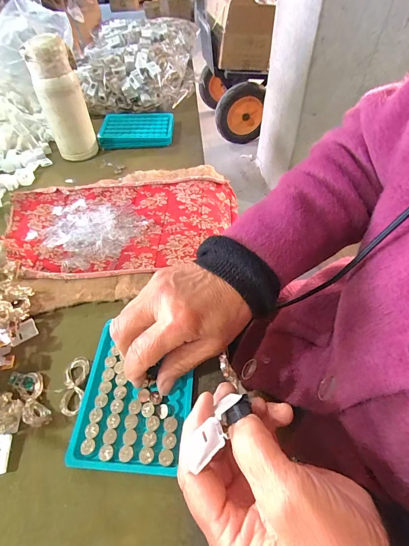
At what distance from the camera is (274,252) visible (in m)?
0.266

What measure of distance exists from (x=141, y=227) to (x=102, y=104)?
369mm

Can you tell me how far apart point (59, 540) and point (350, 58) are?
129.5cm

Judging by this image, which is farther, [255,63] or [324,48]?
[255,63]

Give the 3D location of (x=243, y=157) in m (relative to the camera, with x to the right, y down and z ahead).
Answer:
(0.217, -0.658, 1.736)

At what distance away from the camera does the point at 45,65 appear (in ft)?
1.360

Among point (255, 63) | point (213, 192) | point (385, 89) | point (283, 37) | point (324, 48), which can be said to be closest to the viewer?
point (385, 89)

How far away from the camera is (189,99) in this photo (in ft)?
2.101

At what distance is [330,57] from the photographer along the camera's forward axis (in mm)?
979

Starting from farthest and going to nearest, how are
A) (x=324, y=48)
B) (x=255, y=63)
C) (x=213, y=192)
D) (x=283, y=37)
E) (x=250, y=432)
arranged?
1. (x=255, y=63)
2. (x=283, y=37)
3. (x=324, y=48)
4. (x=213, y=192)
5. (x=250, y=432)

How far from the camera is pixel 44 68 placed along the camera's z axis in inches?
16.39

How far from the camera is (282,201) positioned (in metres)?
0.292

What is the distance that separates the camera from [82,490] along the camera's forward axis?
0.238m

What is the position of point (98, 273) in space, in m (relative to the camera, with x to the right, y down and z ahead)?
(-0.124, 0.000, 0.354)

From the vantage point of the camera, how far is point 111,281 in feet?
1.147

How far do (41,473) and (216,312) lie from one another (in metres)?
0.189

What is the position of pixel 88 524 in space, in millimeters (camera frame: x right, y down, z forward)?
(-83, 179, 225)

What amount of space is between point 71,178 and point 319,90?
95.7 cm

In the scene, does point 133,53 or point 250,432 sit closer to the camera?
point 250,432

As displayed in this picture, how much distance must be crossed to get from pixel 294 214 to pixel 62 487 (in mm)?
292

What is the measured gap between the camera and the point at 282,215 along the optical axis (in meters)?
0.281

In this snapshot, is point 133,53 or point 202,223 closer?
point 202,223

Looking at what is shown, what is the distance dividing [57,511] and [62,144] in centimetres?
49.1
